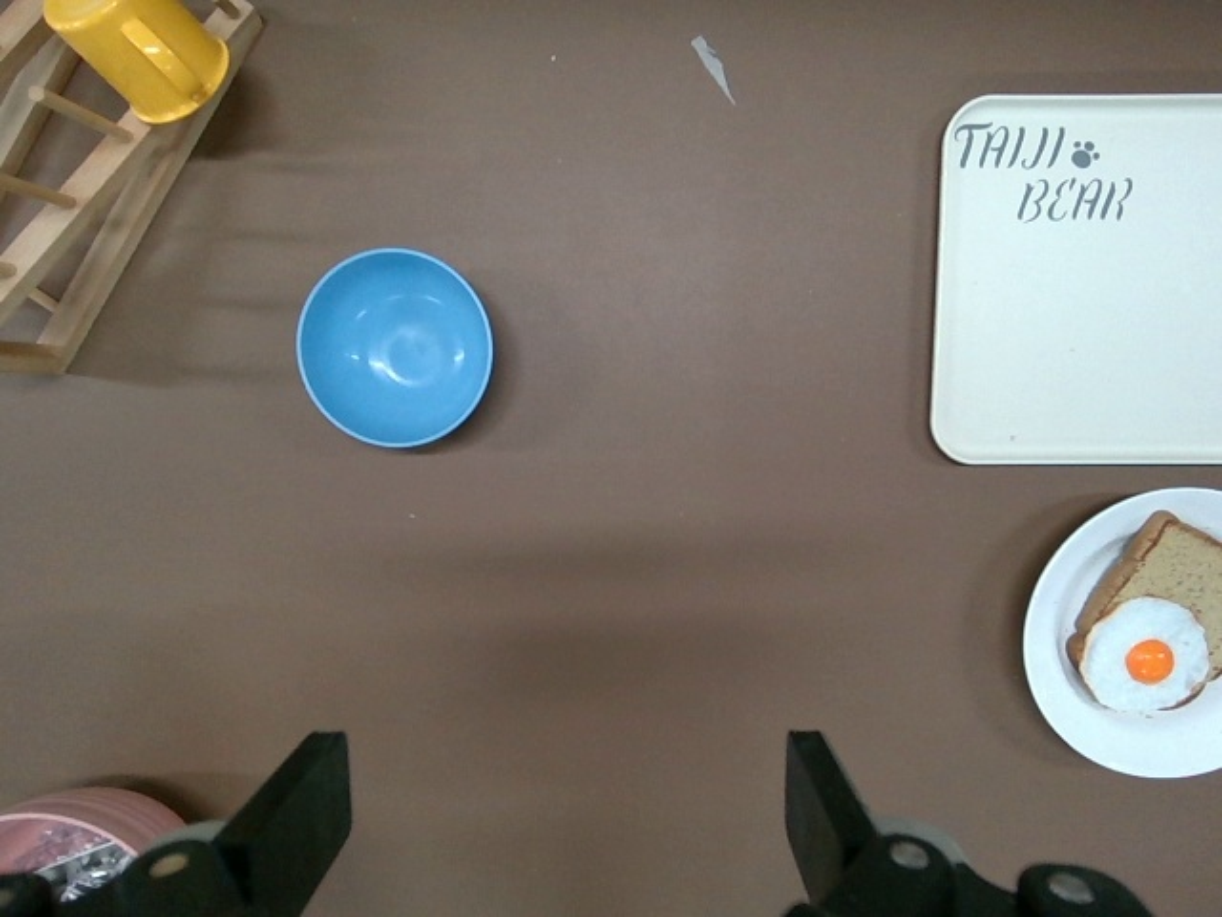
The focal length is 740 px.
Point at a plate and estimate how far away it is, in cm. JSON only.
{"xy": [1079, 266], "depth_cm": 54.4}
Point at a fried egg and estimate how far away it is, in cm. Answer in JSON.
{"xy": [1142, 654], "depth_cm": 53.7}
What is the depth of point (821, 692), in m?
0.581
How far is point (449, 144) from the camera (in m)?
0.541
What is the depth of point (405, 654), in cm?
58.1
